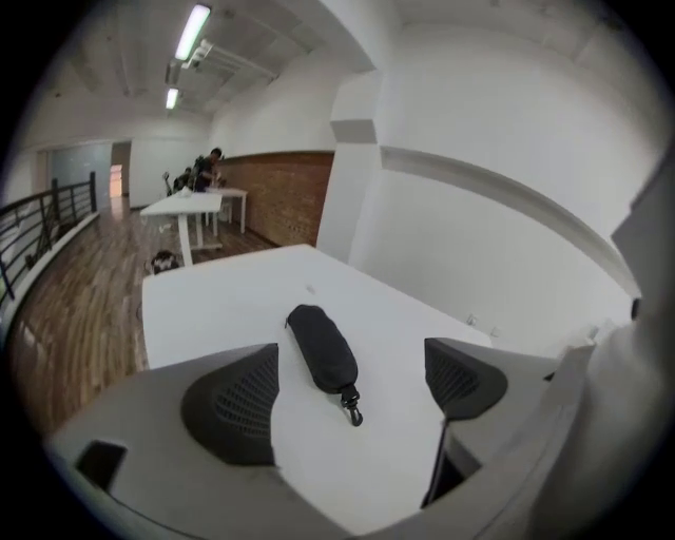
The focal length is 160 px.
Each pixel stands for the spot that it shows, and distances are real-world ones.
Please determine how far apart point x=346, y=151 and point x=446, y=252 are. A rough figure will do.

1.2 meters.

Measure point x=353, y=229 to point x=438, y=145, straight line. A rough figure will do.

0.9 meters.

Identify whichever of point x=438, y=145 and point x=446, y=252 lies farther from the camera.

Point x=446, y=252.

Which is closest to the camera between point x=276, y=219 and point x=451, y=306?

Point x=451, y=306.

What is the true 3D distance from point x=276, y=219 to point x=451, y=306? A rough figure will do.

2.3 meters.

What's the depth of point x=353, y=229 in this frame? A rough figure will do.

1.4 meters.

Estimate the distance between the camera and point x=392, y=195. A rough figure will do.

1.3 meters.

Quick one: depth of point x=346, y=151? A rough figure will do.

1.2 meters.

